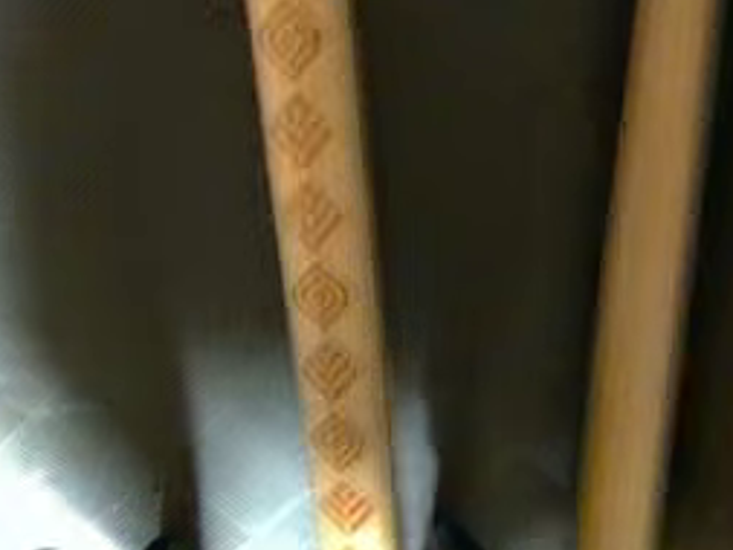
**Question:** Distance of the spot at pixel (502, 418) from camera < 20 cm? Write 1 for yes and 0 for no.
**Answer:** 1

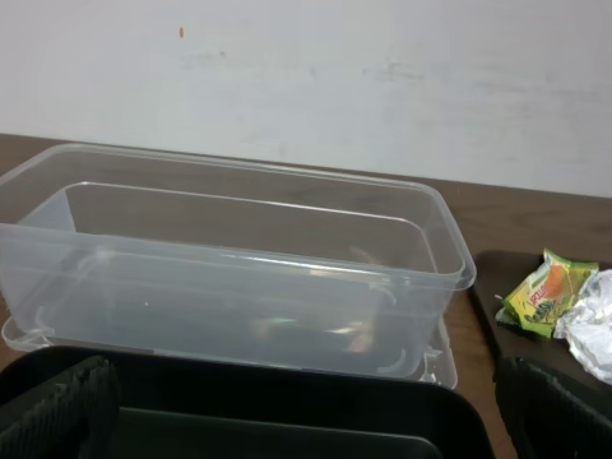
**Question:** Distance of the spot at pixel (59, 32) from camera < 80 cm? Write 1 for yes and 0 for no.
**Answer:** 1

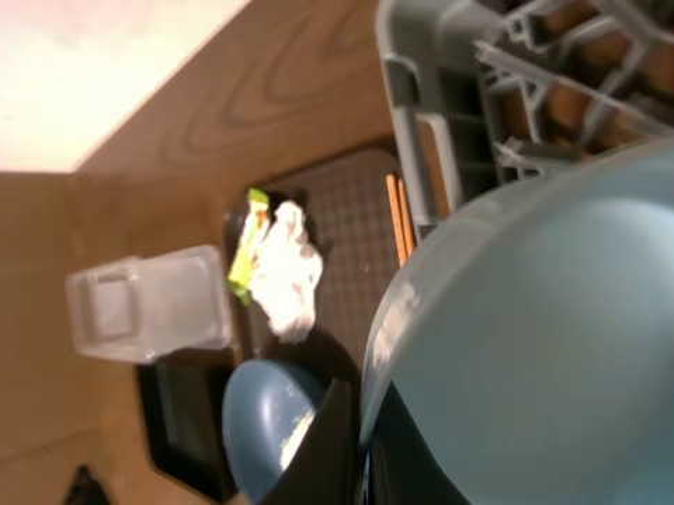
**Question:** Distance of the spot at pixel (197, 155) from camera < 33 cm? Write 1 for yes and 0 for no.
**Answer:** 0

